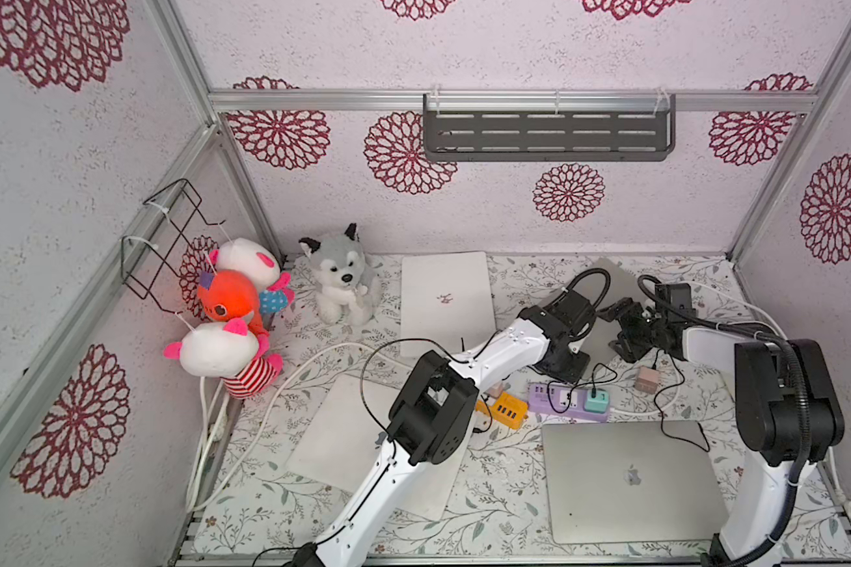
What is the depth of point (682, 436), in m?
0.914
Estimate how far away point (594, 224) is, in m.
1.223
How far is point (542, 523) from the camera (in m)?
0.832
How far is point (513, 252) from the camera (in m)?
1.272
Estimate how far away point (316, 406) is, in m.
0.966
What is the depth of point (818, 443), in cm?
54.6
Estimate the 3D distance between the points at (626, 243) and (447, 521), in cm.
81.0
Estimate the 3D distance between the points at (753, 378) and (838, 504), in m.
0.531
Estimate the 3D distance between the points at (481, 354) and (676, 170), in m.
0.713
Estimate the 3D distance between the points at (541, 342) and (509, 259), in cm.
53.2
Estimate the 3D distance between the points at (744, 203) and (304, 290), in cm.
108.2
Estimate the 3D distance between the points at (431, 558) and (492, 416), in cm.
26.0
